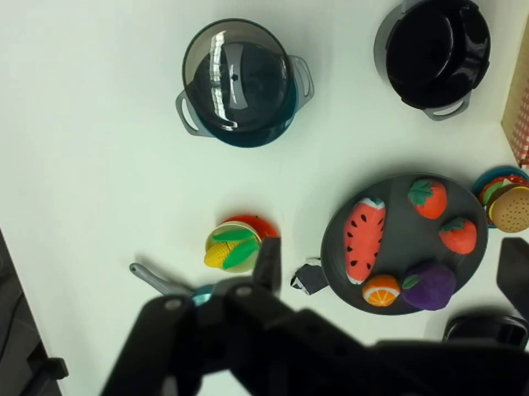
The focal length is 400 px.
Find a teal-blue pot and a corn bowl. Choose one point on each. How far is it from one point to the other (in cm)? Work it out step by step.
Teal-blue pot: pixel (256, 136), depth ≈ 44.3 cm
Corn bowl: pixel (227, 247), depth ≈ 55.3 cm
Offset across the image ≈ 14.5 cm
Depth offset = 55.3 − 44.3 = 11.0 cm
Straight-line distance = √(offset across the image² + depth offset²) = √(14.5² + 11.0²) = 18.2 cm
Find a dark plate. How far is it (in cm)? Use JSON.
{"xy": [336, 248], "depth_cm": 60.5}
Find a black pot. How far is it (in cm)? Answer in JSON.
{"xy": [435, 52], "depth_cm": 49.9}
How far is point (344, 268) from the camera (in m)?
0.620
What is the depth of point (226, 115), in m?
0.426
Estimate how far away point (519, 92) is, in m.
0.497
